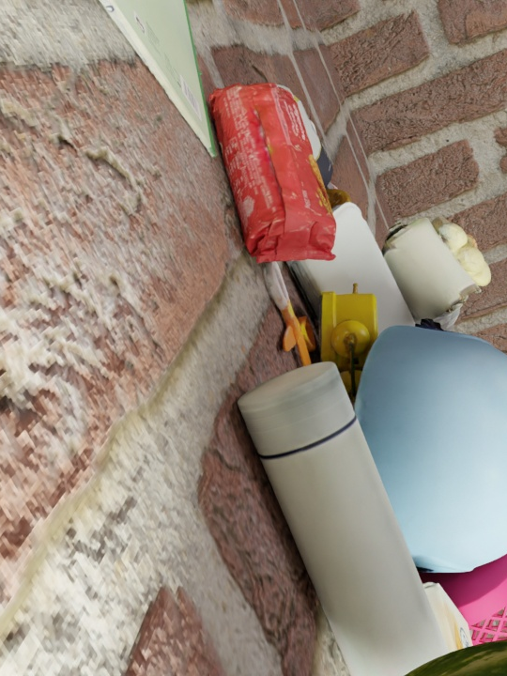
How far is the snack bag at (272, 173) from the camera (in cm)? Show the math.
Edge pixels: (250, 84), (297, 260)
Actual span ≈ 15.0 cm
Span in pixels = sqrt((297 - 250)^2 + (260 - 84)^2) = 182 px
Focal length ≈ 860 px
Depth = focal length * actual span / span in pixels = 860 * 15.0 / 182 = 70.9 cm
